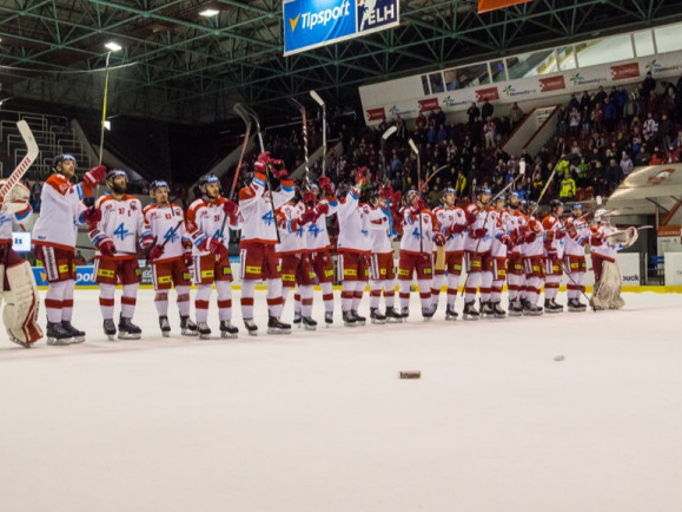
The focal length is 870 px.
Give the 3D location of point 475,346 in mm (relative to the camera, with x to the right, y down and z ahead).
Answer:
(1148, 770, 7454)

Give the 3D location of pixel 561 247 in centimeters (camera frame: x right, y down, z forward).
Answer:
(327, -13, 1294)

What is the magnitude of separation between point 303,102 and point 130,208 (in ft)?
85.3

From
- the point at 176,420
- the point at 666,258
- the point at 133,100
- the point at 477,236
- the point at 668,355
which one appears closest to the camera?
the point at 176,420

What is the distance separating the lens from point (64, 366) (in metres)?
6.18

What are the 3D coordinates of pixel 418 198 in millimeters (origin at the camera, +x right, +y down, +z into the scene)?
(990, -727, 11102)

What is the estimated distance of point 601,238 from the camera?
1286cm

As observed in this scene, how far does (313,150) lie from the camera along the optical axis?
3219cm

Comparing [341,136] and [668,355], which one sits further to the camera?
[341,136]

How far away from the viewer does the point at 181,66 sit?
99.1 feet

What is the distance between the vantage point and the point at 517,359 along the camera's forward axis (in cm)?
639

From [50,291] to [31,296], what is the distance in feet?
1.63

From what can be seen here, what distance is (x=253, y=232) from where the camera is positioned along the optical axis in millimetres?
9007

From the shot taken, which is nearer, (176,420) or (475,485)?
(475,485)

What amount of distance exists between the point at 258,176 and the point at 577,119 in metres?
18.3

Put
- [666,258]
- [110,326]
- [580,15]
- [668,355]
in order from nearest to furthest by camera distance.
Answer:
1. [668,355]
2. [110,326]
3. [666,258]
4. [580,15]

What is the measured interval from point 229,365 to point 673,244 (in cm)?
1405

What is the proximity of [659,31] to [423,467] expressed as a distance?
24.5m

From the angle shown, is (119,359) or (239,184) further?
(239,184)

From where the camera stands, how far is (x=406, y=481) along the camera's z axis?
9.42ft

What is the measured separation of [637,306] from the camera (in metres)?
13.8

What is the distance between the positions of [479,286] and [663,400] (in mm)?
7159

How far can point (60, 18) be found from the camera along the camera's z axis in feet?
81.0
